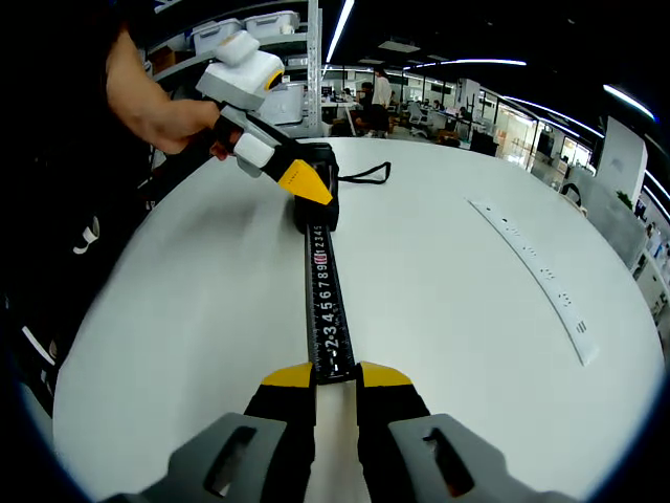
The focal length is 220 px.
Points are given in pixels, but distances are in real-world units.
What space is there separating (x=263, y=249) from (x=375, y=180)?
0.212m

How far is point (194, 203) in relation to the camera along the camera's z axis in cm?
30.1

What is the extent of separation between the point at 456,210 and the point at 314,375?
0.291 metres

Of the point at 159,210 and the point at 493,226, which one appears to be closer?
the point at 493,226

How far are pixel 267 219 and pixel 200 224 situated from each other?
0.324ft

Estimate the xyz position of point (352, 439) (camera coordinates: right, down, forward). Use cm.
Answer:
(0.7, 10.0, 9.3)

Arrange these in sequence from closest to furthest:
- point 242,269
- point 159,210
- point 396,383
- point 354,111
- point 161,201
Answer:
point 396,383, point 242,269, point 159,210, point 161,201, point 354,111

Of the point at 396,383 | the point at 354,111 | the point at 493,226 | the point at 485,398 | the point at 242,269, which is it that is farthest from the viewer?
the point at 354,111

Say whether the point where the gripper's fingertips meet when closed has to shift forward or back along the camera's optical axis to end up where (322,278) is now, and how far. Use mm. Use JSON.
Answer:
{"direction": "forward", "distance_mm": 43}

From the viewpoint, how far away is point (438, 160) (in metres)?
0.474

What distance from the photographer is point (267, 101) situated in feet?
3.285

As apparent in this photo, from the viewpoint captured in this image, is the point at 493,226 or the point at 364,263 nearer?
the point at 364,263

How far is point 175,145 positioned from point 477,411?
345 mm

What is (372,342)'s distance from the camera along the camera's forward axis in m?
0.142

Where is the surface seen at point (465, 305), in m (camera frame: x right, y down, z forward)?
(0.106, 0.039, 0.162)

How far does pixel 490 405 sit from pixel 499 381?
2.0 cm

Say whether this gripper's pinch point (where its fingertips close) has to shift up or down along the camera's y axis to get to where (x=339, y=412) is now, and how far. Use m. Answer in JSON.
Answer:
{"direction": "down", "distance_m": 0.027}

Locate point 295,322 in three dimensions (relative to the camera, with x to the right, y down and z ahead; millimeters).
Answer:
(-31, 45, 153)

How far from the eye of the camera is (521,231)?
0.253 m

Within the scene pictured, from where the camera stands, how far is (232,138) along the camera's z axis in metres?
0.161

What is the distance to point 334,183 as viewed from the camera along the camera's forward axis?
21.6 centimetres

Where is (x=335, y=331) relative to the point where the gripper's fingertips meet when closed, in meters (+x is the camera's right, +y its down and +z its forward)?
(-0.006, -0.017, 0.007)

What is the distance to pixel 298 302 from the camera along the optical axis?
16.6 cm

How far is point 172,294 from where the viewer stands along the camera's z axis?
6.46 inches

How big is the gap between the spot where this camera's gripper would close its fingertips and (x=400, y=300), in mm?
68

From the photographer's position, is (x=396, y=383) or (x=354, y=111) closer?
(x=396, y=383)

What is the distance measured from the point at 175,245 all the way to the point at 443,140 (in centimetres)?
462.4
